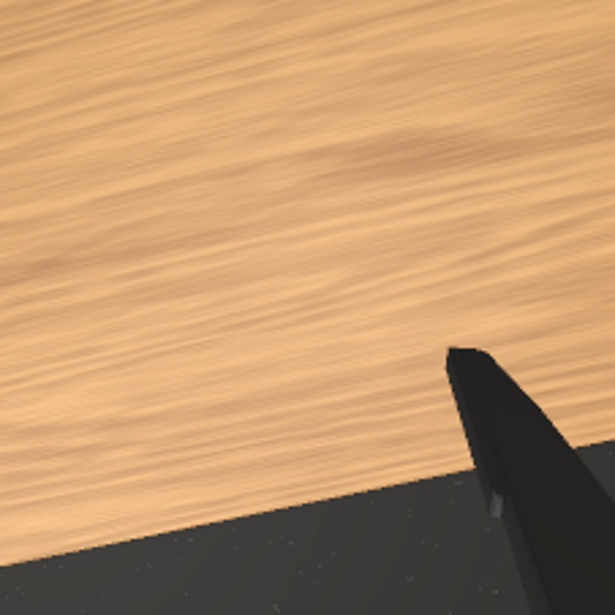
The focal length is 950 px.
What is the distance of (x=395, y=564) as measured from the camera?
1400mm

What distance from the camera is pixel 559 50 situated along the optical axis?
238mm

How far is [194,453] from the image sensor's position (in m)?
0.30

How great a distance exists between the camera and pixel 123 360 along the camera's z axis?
0.28m

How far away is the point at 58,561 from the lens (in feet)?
4.52

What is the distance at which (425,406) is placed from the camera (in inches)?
11.49

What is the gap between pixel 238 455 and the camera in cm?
29.8

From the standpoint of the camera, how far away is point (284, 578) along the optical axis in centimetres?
140.6

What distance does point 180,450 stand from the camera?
0.30 m
